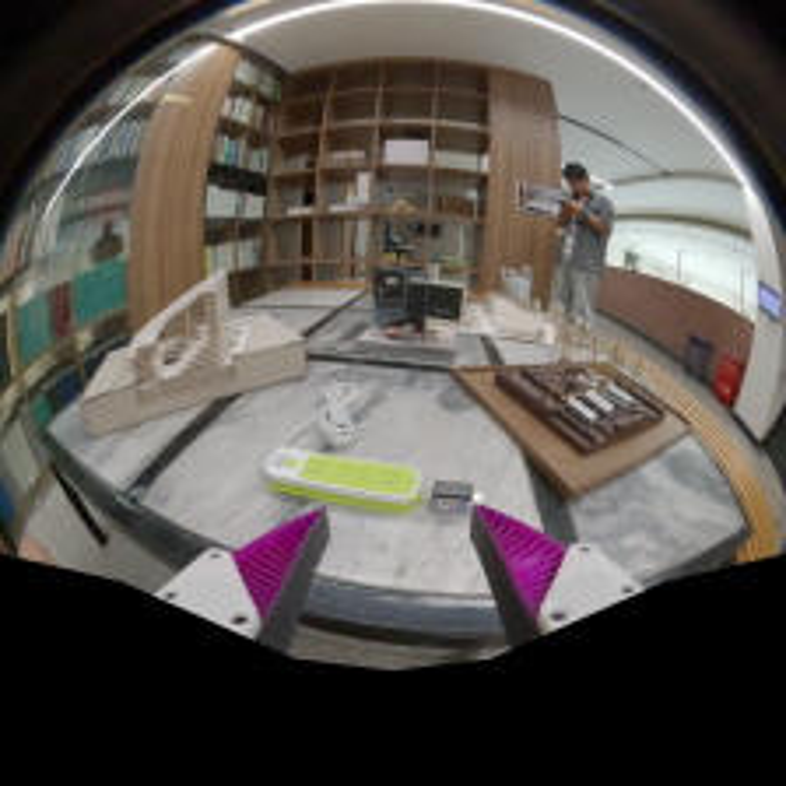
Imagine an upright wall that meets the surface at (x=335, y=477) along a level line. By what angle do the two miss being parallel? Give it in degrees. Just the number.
89
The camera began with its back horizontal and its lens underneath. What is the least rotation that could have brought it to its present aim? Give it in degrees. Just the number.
62
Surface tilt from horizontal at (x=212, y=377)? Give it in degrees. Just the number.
89
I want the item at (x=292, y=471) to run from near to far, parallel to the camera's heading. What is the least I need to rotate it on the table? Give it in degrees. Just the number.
83
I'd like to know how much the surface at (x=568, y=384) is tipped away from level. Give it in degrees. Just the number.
1
